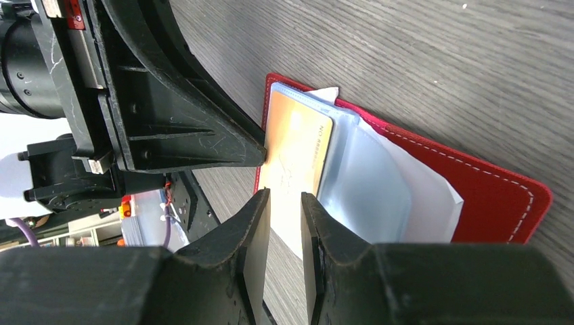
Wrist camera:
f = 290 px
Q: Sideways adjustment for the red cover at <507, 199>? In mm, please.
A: That's 75 millimetres to the right.
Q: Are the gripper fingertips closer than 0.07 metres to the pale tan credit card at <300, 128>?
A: Yes
